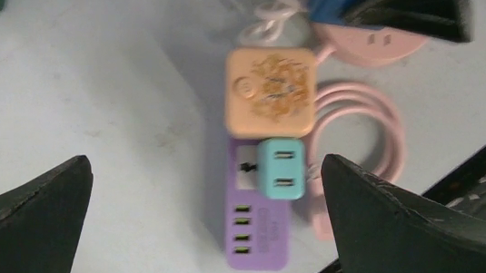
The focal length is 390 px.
[request] Would the teal adapter survive a crop that discards everything to the left of the gripper?
A. yes
B. no
[reply] A
[request] Taking image rows numbered from the top, is the row of the teal adapter minus the row of the purple power strip negative or positive?
A. positive
B. negative
[reply] B
